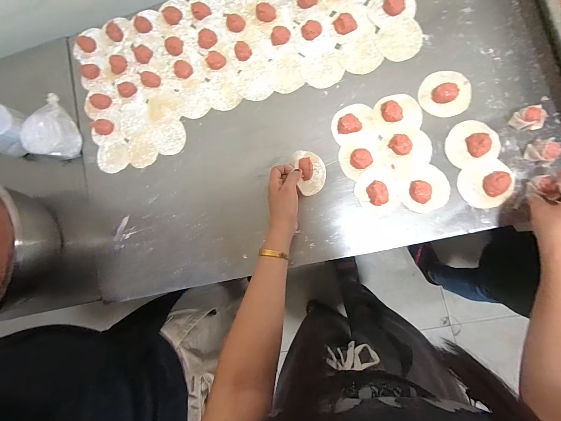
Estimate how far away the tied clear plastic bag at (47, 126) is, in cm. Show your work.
Endpoints: (51, 92), (51, 156)
True span ≈ 13.2 cm
Apparent span = 156 − 92 = 64 px
Focal length ≈ 270 px
Distance from the camera = focal length × true span ÷ apparent span = 270 × 13.2 ÷ 64 = 55.7 cm
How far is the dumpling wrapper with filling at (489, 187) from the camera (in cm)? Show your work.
Endpoints: (456, 184), (514, 184)
True span ≈ 9.6 cm
Apparent span = 514 − 456 = 58 px
Distance from the camera = focal length × true span ÷ apparent span = 270 × 9.6 ÷ 58 = 44.7 cm
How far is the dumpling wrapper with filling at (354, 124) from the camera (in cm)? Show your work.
Endpoints: (331, 130), (373, 119)
True span ≈ 7.9 cm
Apparent span = √((373 − 331)² + (130 − 119)²) = 43 px
Distance from the camera = focal length × true span ÷ apparent span = 270 × 7.9 ÷ 43 = 49.6 cm
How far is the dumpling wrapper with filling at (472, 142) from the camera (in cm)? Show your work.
Endpoints: (444, 145), (501, 145)
True span ≈ 9.5 cm
Apparent span = 501 − 444 = 57 px
Distance from the camera = focal length × true span ÷ apparent span = 270 × 9.5 ÷ 57 = 45.0 cm
